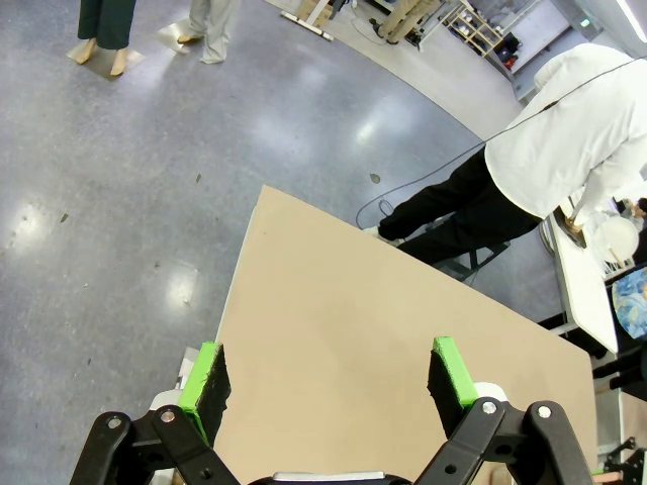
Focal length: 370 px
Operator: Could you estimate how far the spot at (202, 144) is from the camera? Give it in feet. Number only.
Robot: 5.1
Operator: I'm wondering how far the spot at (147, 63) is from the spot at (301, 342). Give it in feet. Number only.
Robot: 5.9
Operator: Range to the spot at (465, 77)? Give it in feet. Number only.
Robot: 14.1
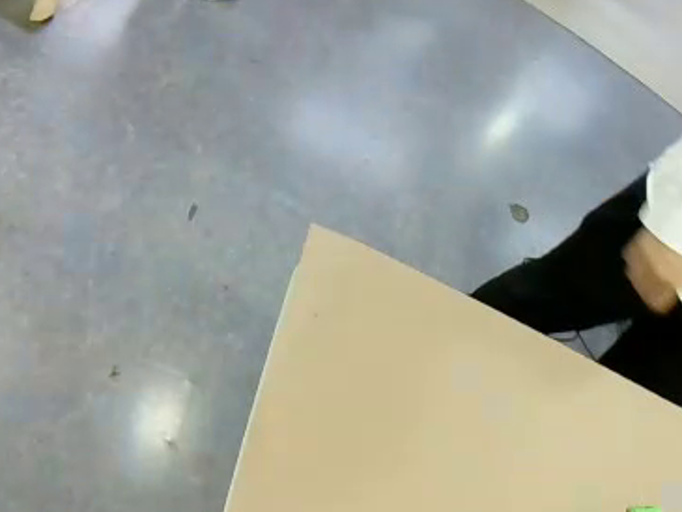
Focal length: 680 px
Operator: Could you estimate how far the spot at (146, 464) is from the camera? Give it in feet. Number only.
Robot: 3.9
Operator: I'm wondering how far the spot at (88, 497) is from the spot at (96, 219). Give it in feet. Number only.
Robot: 2.0
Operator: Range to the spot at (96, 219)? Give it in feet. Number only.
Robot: 4.7
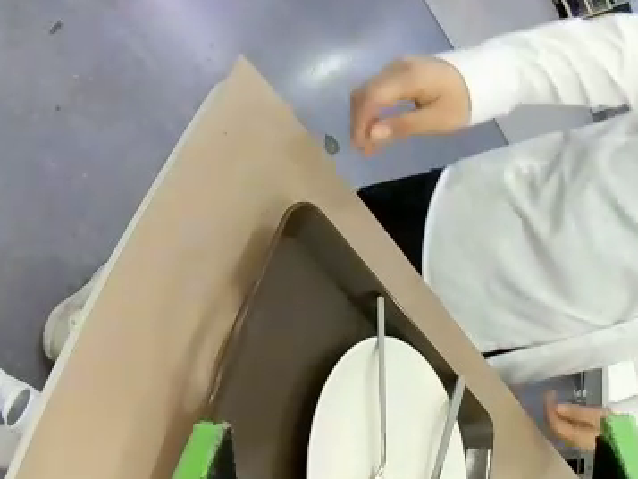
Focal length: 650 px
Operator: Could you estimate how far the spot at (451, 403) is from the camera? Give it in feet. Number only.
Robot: 2.1
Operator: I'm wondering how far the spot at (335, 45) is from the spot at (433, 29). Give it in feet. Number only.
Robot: 3.5
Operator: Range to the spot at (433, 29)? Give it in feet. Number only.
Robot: 10.6
